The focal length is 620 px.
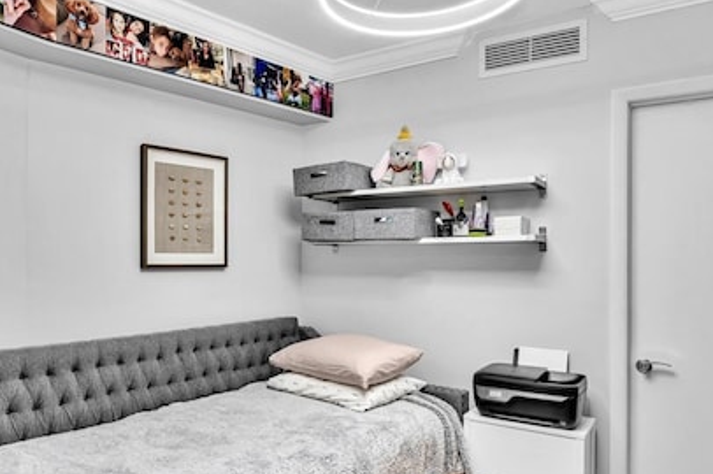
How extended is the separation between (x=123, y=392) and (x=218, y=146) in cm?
146

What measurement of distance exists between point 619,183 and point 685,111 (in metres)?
0.40

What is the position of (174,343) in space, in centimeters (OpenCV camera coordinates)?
(-91, 53, 297)

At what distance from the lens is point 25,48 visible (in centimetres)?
245

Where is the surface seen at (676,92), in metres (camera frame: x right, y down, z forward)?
(1.38, -0.62, 2.89)

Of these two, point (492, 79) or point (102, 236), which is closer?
point (102, 236)

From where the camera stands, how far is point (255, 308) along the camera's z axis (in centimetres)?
364

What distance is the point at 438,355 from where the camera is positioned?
3.47 meters

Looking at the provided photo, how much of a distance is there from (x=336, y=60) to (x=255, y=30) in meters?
0.66

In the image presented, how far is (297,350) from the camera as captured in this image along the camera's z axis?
3.20 meters

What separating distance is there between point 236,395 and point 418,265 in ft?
4.19

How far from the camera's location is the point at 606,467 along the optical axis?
2.95 m

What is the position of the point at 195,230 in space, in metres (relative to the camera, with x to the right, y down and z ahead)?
(-0.87, -0.03, 3.25)

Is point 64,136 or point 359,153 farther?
point 359,153

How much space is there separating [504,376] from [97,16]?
93.7 inches

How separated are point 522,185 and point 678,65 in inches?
31.7

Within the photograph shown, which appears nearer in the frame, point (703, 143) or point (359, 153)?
point (703, 143)

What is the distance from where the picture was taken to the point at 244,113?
3.63 meters

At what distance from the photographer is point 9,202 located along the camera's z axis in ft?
7.99

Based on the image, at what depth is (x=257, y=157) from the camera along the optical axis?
3.70m

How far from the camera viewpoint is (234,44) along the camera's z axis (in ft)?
10.7

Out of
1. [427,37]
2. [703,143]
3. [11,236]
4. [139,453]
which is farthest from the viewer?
[427,37]

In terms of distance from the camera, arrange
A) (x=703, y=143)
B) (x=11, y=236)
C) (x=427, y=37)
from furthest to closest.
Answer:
(x=427, y=37)
(x=703, y=143)
(x=11, y=236)
